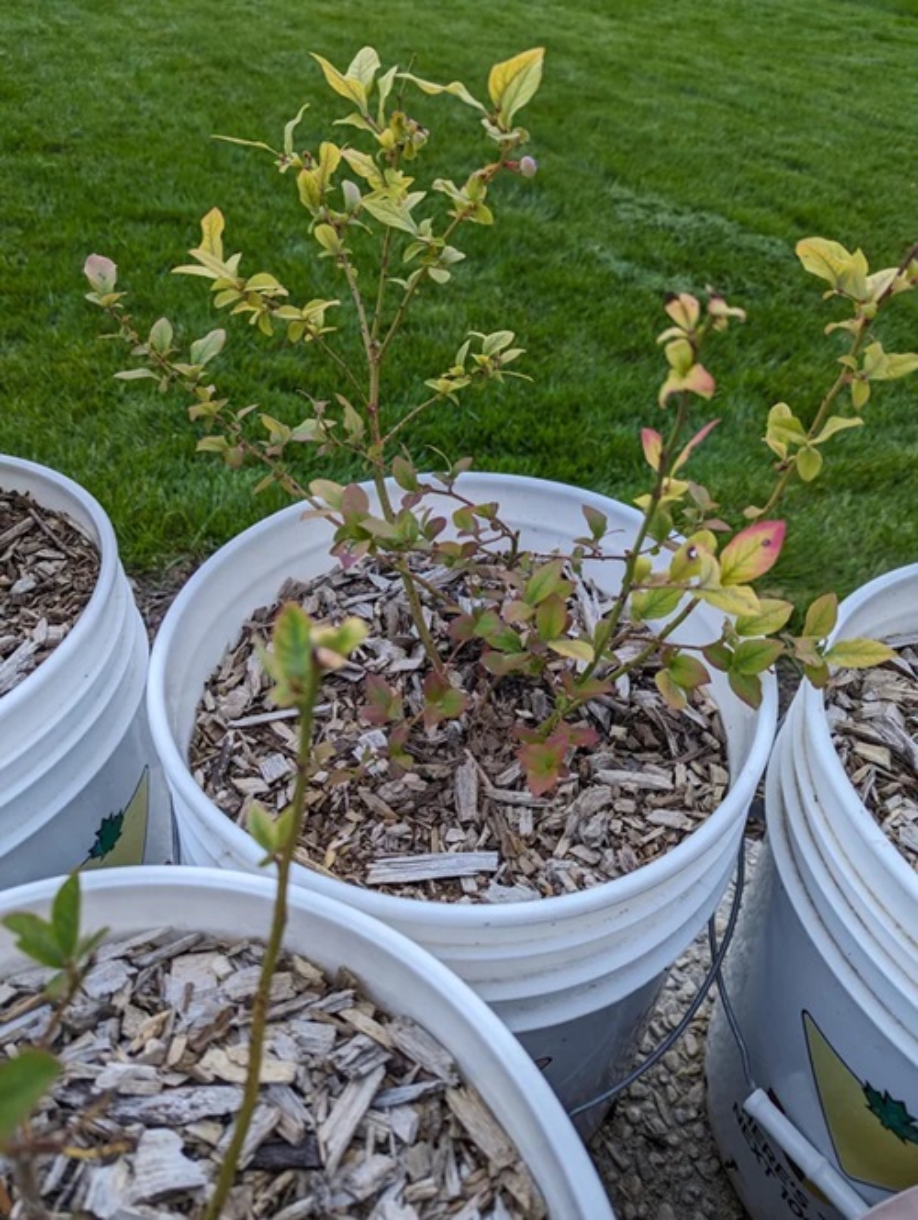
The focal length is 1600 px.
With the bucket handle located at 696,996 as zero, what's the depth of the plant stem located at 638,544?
-176 mm
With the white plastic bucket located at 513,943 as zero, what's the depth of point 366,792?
113 mm
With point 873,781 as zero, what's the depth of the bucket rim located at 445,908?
-131 mm
